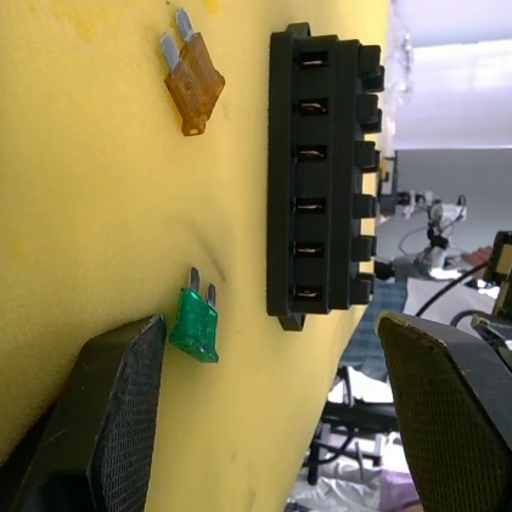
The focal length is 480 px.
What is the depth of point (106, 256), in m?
0.085
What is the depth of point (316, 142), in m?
0.163
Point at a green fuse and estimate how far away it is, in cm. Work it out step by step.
Location: (197, 326)
Edge pixels: (191, 268), (193, 358)
Apparent span = sqrt((193 - 191)^2 + (358 - 268)^2) = 90 px
Real span: about 2.1 cm
Distance = focal length * real span / apparent span = 480 * 2.1 / 90 = 11.2 cm
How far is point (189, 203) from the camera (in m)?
0.112
